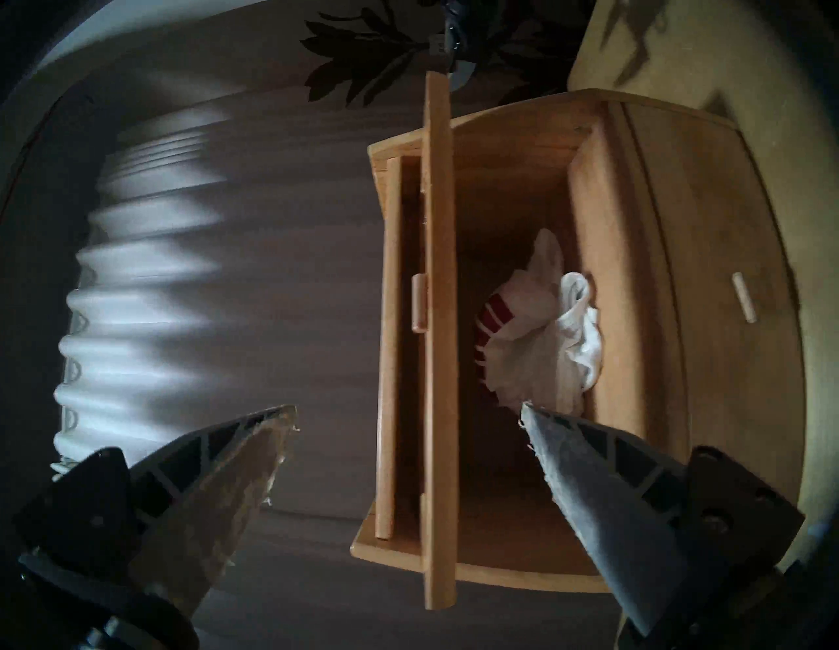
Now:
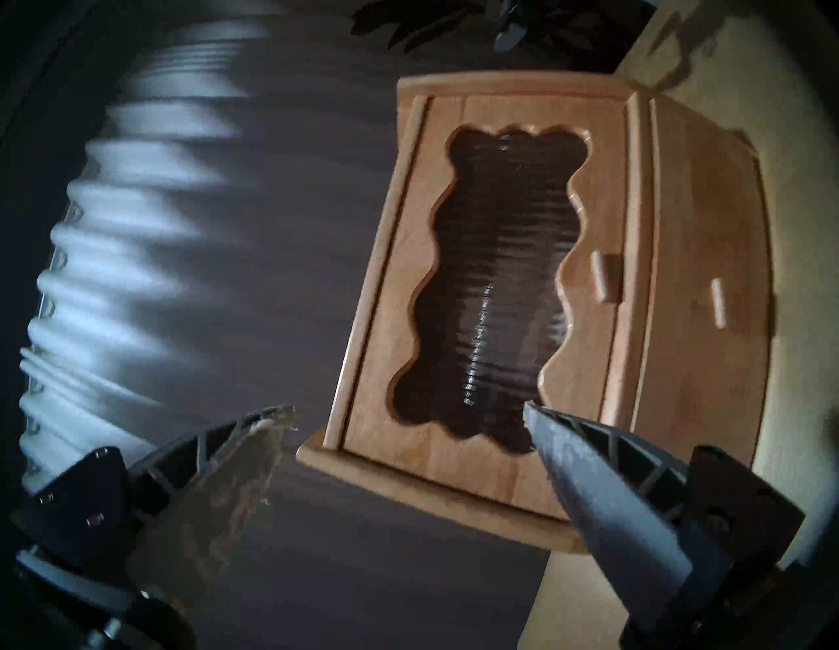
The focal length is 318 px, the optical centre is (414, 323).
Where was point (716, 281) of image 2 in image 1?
[737, 275]
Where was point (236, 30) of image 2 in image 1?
[199, 117]
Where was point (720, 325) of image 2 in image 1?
[751, 319]
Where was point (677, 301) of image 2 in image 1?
[704, 307]
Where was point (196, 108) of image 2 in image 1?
[177, 201]
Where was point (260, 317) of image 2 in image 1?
[281, 391]
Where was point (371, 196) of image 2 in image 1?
[363, 250]
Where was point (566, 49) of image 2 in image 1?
[515, 63]
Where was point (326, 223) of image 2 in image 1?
[327, 285]
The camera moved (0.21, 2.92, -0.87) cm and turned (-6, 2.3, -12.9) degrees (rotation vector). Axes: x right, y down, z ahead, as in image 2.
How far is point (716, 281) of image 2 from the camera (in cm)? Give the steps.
Same point in image 1: (737, 275)
Lens distortion: too large to triangulate
Depth ~ 21.3 cm
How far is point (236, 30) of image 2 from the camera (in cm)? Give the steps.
Same point in image 1: (199, 117)
Lens distortion: too large to triangulate
Depth ~ 126.1 cm
